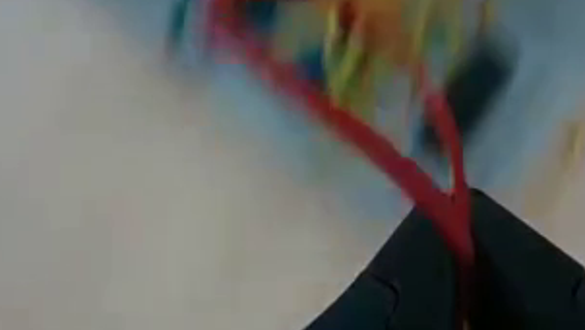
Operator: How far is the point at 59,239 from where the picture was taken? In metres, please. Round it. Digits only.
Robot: 0.29
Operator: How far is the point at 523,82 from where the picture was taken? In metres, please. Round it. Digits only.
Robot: 0.28
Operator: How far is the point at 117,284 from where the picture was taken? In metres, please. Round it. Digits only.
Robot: 0.28
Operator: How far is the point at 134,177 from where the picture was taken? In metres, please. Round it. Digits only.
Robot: 0.29
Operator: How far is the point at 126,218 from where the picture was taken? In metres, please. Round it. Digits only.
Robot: 0.29
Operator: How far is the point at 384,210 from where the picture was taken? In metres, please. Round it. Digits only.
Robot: 0.28
